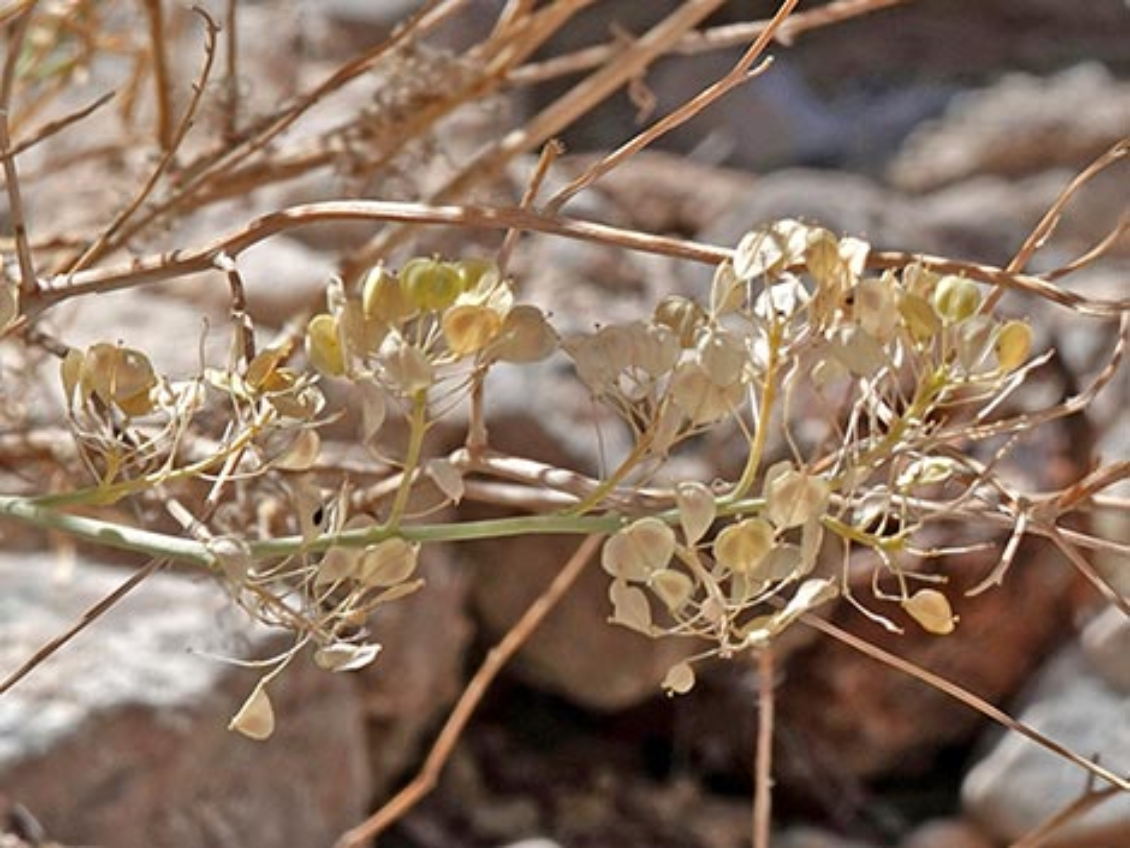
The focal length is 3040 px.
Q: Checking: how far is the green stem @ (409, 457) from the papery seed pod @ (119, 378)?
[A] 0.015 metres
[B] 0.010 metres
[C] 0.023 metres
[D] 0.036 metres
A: D
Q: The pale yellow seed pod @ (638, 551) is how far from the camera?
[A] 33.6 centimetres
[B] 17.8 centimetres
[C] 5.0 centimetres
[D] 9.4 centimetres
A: A
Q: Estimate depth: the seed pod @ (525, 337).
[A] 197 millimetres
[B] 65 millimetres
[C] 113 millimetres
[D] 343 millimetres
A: D
